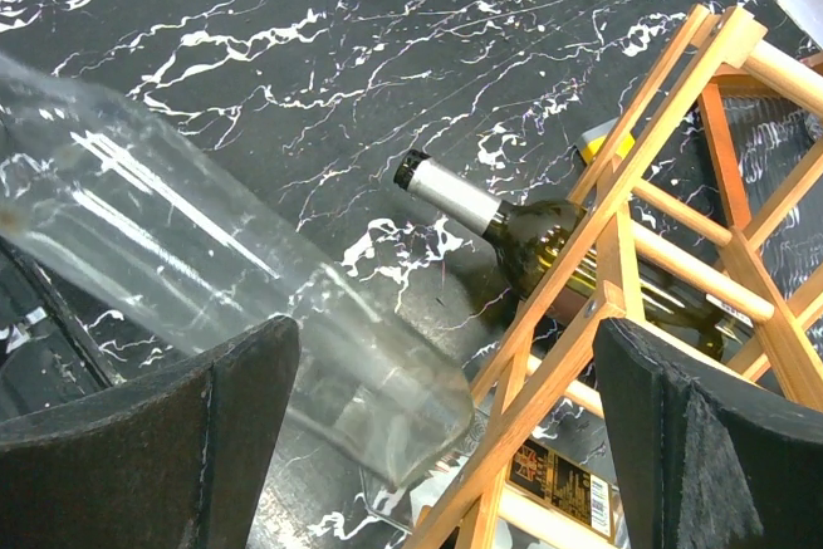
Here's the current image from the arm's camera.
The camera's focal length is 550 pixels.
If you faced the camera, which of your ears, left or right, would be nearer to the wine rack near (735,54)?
left
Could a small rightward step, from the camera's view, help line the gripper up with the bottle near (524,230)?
yes
